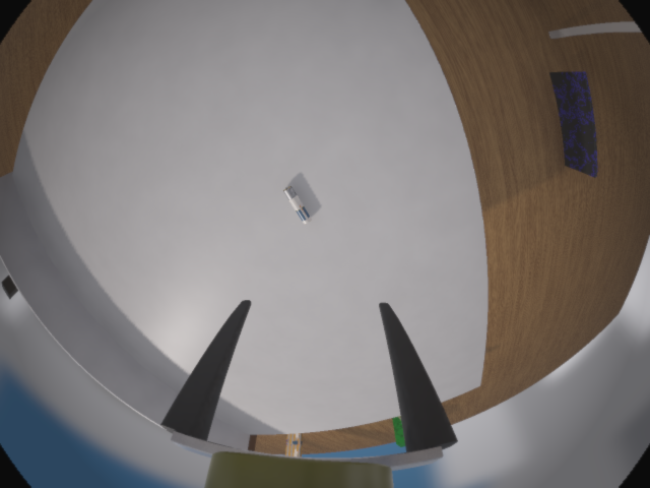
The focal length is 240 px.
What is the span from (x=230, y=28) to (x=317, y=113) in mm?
142

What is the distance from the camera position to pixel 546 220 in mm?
1047

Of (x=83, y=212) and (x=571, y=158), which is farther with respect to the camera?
(x=571, y=158)

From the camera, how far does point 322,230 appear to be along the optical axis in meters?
0.275

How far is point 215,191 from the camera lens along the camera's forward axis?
0.825ft

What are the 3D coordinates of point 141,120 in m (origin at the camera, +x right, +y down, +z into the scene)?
(-0.226, -0.152, 0.202)

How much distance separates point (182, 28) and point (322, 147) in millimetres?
228

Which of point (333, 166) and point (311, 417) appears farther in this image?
point (311, 417)

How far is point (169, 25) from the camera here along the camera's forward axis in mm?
147

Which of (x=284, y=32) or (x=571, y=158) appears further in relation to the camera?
(x=571, y=158)

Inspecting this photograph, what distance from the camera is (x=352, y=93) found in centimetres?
20.3

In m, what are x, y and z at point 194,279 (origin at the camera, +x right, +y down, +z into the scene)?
(-0.193, 0.052, 0.313)

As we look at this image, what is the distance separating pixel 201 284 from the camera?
0.317m

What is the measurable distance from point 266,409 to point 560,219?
1933mm

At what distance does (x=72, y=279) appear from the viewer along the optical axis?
33.1cm

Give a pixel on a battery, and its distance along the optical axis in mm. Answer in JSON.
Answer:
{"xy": [297, 204], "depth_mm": 250}

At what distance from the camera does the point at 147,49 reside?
158mm

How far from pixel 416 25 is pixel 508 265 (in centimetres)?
155.3
